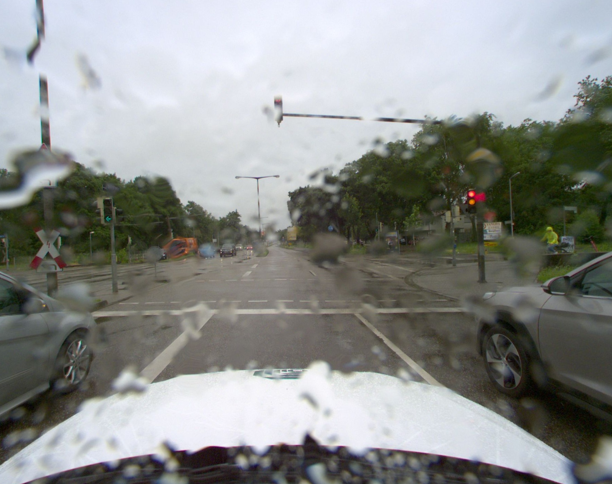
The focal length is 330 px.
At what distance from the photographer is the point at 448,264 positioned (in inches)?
775

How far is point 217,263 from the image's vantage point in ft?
85.8

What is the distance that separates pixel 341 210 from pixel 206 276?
3294 centimetres

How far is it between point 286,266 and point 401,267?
6.86 meters

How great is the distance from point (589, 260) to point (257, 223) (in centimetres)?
3960

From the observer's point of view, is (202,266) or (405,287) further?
(202,266)

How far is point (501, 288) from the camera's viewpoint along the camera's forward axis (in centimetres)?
370

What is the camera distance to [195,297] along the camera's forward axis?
945 cm

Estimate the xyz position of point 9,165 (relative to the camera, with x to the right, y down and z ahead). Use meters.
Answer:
(-7.27, -1.85, 7.50)

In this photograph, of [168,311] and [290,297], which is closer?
[168,311]

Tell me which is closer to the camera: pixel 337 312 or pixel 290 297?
pixel 337 312

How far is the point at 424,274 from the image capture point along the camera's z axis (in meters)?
15.5

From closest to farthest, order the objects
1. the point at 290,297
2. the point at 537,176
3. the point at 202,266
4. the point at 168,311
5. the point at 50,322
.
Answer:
the point at 50,322, the point at 168,311, the point at 290,297, the point at 202,266, the point at 537,176

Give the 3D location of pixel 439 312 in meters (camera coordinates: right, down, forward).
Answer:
(2.87, 1.52, 7.53)

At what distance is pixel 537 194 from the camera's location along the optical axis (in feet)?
127

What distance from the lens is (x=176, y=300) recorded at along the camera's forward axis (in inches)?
350

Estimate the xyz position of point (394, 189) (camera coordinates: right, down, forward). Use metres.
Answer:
(11.36, -6.83, 44.87)

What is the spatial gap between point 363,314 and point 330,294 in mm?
2971

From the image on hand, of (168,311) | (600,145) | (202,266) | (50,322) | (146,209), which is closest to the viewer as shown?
(50,322)

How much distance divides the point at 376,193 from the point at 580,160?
2566cm

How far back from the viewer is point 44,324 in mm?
2908

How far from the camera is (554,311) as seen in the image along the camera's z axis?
294 centimetres

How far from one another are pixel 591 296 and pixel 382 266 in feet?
56.2
